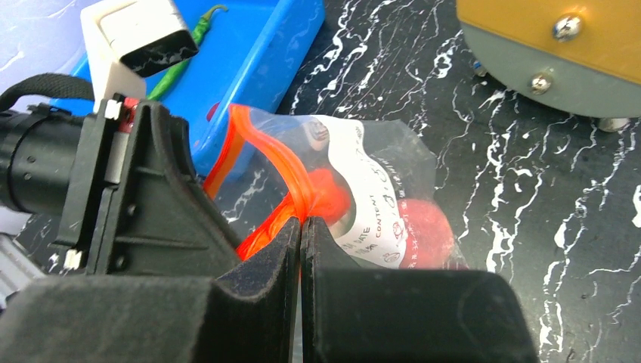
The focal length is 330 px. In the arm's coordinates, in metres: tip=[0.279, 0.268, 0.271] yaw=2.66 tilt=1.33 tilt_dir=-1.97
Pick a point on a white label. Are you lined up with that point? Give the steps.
White label: at (375, 240)
Spot straight below the gripper: (379, 290)
Offset right in the picture: about 0.029 m
Offset up in the picture: about -0.003 m
Picture right, in the arm's axes = (cos(yaw), sin(yaw)) = (cos(2.66), sin(2.66)) = (-0.886, 0.463)
Picture up, in the arm's axes = (-sin(yaw), cos(yaw)) = (-0.463, -0.886)
Move = offset right * picture right + offset up * picture up = 0.029 * (-0.886, 0.463) + (-0.003) * (-0.463, -0.886) = (-0.024, 0.016) m
Goal = tip + move = (0.279, 0.268) + (-0.024, 0.016) = (0.255, 0.284) m
Distance to move = sqrt((-0.024)^2 + 0.016^2) = 0.029 m
Lined up (within 0.02 m)? 0.029 >= 0.02, so no
